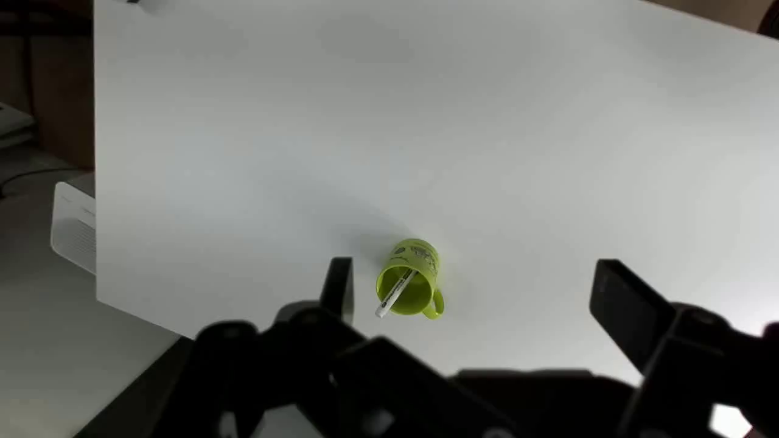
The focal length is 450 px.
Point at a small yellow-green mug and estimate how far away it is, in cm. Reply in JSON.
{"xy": [415, 254], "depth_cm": 67.2}
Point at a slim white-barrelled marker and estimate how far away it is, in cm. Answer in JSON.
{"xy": [391, 298], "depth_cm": 65.8}
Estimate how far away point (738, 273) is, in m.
0.633
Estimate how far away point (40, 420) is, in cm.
101.0
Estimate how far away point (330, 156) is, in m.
0.699
